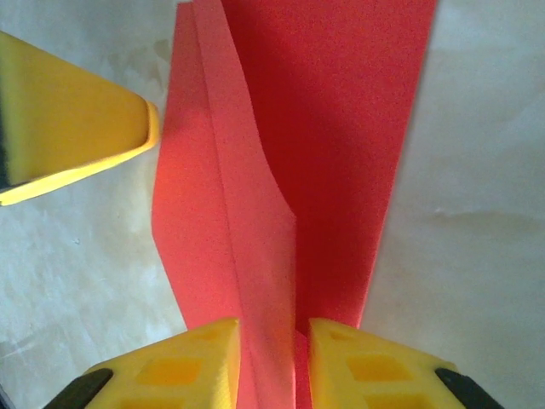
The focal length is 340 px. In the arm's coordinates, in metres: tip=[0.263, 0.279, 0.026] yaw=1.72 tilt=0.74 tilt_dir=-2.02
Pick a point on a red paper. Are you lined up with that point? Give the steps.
Red paper: pixel (332, 67)
Going straight down, the gripper lands at: (298, 320)
Gap right in the image: about 0.011 m
Gap up in the image: about 0.074 m
Image right, in the arm's axes = (cos(yaw), sin(yaw)) = (cos(1.72), sin(1.72)) = (-0.149, 0.989)
Image up, in the arm's axes = (-sin(yaw), cos(yaw)) = (-0.989, -0.149)
Move = gap right * image right + gap up * image up = 0.011 * (-0.149, 0.989) + 0.074 * (-0.989, -0.149) = (-0.075, 0.000) m
Target = tip + move = (0.263, 0.279) + (-0.075, 0.000) = (0.188, 0.279) m
Distance to move = sqrt((-0.075)^2 + 0.000^2) = 0.075 m
Lined up (within 0.02 m)? 0.075 >= 0.02, so no
